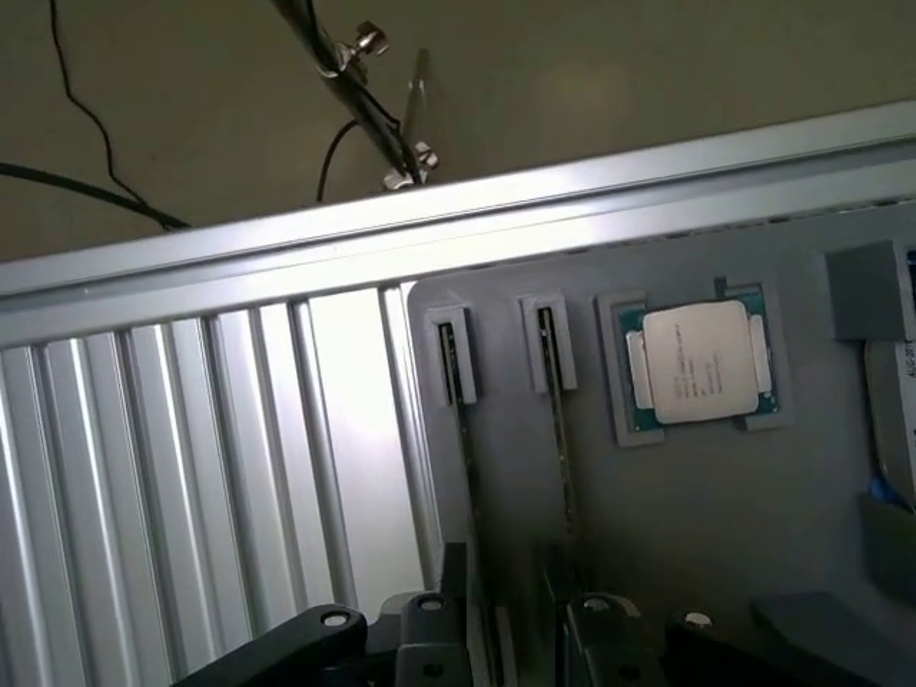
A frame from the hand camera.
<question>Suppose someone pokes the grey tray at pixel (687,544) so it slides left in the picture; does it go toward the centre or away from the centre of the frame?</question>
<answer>toward the centre</answer>
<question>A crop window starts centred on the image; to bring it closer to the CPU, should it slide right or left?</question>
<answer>right</answer>
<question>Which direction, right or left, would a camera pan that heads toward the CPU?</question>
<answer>right</answer>
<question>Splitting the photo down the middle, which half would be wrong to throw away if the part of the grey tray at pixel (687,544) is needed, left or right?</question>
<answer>right</answer>
